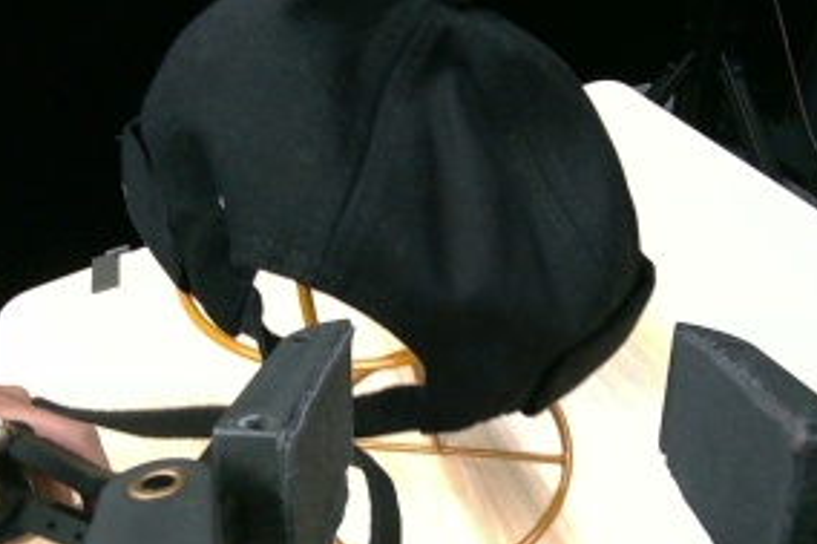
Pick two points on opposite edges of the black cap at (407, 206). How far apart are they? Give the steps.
Physical span ≈ 16.4 cm
Edges: (186, 33), (603, 359)
Apparent span = √((603 − 186)² + (359 − 33)²) = 529 px
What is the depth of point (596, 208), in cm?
20.5
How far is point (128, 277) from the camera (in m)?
0.515
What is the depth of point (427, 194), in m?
0.172
